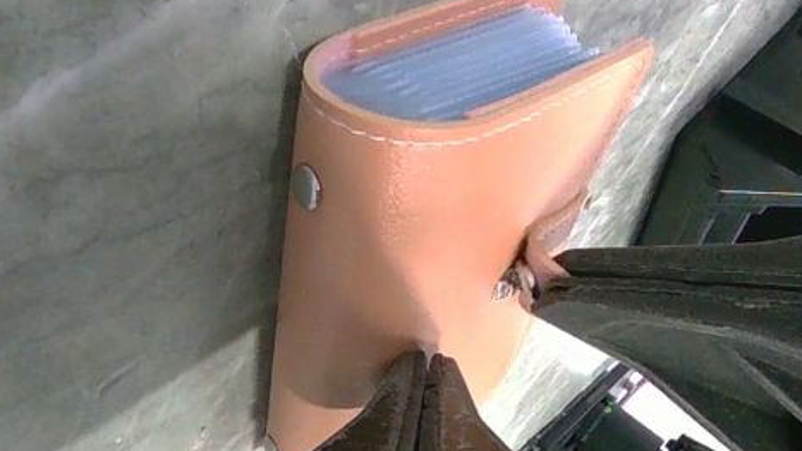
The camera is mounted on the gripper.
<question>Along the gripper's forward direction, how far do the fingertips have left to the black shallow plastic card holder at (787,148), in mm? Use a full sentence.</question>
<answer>The approach-axis offset between the TCP and the black shallow plastic card holder at (787,148) is 162 mm.</answer>
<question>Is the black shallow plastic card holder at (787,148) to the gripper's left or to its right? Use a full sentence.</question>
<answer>Measured against the claw, the black shallow plastic card holder at (787,148) lies right.</answer>
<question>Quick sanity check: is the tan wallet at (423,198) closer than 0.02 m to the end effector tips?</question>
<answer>No.</answer>
